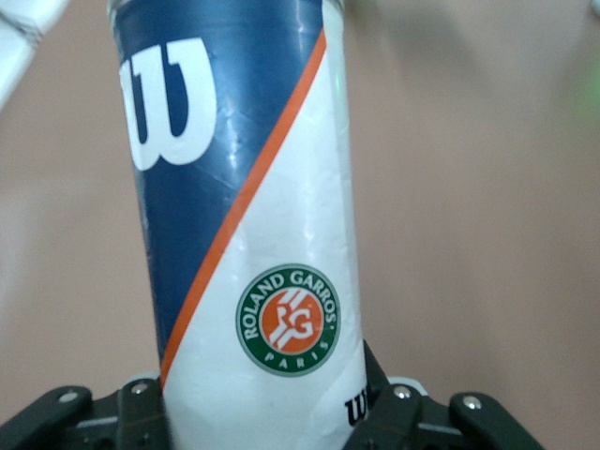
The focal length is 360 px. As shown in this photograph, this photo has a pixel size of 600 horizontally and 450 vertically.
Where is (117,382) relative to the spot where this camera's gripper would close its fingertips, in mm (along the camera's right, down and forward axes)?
(-149, 70, 146)

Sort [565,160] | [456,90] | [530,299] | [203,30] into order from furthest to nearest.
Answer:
[456,90], [565,160], [530,299], [203,30]

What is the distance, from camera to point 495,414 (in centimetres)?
10.1

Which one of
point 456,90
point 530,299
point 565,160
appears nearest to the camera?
point 530,299

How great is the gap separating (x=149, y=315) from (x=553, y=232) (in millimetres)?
435

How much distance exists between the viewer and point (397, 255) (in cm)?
38.0

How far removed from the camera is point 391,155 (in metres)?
0.459

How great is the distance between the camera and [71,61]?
0.555 m

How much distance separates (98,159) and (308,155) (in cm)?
44.0

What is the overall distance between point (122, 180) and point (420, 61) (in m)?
0.473

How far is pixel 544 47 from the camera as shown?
598 mm

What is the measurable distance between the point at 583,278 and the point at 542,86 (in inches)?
12.76

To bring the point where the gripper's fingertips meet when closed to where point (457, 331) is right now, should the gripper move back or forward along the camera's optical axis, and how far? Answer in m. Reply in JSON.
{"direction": "forward", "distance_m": 0.174}

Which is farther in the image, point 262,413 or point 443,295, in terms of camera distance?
point 443,295

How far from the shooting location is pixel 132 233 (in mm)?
390

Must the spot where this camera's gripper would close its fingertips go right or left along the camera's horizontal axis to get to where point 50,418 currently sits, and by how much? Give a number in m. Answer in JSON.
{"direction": "left", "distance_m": 0.057}

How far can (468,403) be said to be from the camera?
10.6cm

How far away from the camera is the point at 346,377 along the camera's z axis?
10.4 cm

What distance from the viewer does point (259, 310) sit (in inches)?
3.76

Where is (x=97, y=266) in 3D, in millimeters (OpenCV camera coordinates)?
(-210, 38, 368)

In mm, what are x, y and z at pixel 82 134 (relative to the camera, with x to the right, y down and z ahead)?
(-288, -124, 471)

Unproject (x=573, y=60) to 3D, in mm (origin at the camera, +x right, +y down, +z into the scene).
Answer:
(433, -270, 577)

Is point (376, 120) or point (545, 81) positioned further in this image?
point (545, 81)

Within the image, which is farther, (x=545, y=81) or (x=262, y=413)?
(x=545, y=81)

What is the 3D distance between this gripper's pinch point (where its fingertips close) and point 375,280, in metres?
0.217

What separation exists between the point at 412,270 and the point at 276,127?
1.019 ft

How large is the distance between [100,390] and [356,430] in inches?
11.84
